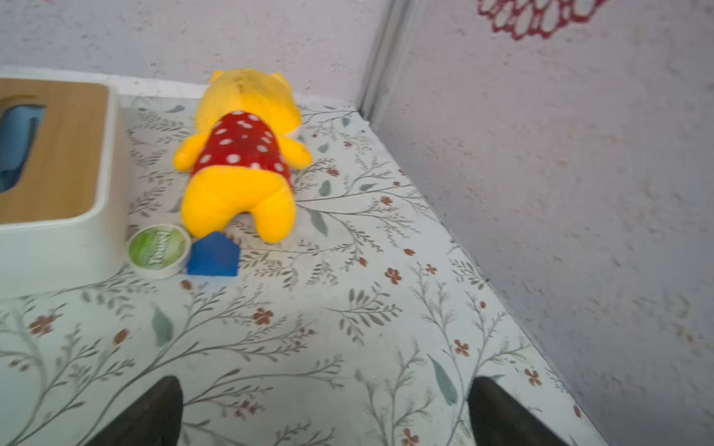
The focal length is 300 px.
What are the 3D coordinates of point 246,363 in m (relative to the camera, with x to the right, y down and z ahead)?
(-0.078, 0.091, 0.198)

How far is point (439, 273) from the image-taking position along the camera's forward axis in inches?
12.45

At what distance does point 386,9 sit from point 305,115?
0.624 feet

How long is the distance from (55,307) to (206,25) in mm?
375

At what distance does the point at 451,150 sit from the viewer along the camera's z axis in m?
0.424

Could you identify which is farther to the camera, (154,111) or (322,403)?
(154,111)

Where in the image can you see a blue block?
(213, 256)

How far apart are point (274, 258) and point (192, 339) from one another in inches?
3.61

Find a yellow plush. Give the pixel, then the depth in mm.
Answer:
[241, 159], 234 mm

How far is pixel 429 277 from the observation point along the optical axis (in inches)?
12.16

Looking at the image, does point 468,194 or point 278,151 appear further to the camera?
point 468,194

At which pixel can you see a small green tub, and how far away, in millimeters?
[159, 245], 223 millimeters

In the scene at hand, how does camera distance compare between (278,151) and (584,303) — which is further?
(584,303)

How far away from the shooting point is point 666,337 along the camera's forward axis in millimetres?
274

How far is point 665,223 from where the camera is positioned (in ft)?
0.880

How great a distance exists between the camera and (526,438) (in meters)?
0.074

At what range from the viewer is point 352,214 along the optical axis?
341 mm

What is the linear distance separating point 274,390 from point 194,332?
6.9 cm

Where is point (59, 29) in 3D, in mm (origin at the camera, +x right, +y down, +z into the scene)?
(-360, -218, 323)

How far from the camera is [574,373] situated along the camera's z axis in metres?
0.328
